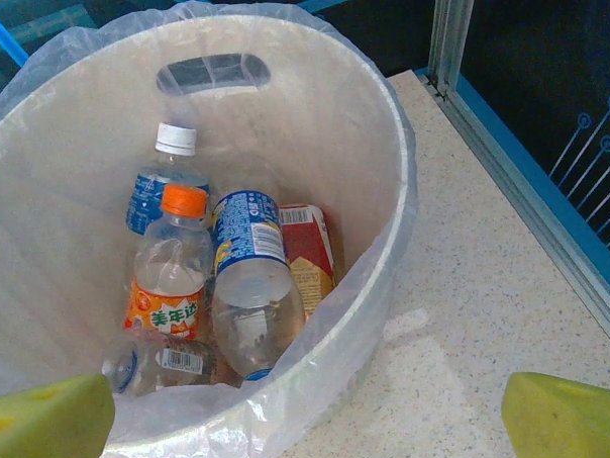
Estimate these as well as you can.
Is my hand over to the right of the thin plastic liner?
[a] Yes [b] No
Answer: [a]
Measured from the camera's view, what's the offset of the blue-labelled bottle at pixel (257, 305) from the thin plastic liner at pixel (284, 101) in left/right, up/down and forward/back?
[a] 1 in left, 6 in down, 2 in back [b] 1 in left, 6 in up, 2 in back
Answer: [a]
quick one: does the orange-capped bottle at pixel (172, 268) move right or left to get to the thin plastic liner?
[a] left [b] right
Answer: [b]
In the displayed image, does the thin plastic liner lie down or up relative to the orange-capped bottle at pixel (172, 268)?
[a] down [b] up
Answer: [b]
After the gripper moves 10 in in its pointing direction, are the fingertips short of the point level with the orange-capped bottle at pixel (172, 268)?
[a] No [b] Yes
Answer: [a]
